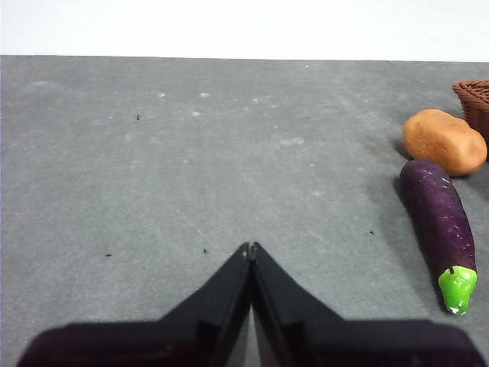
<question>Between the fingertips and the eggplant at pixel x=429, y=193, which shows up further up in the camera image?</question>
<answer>The eggplant at pixel x=429, y=193 is further up in the camera image.</answer>
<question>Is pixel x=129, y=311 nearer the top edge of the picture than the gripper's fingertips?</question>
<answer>No.</answer>
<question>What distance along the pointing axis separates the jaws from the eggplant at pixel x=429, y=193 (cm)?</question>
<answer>Close to 16.4 cm.</answer>
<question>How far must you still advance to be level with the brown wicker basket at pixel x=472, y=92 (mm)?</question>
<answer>It's 343 mm.</answer>
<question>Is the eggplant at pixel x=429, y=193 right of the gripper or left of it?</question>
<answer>It's right for the eggplant at pixel x=429, y=193.</answer>
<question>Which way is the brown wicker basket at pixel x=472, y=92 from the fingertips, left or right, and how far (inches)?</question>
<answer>Should be 11.2 in right.</answer>
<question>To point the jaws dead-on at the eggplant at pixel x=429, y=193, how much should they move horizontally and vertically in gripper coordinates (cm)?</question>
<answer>Move 15.4 cm right and 4.1 cm down.</answer>
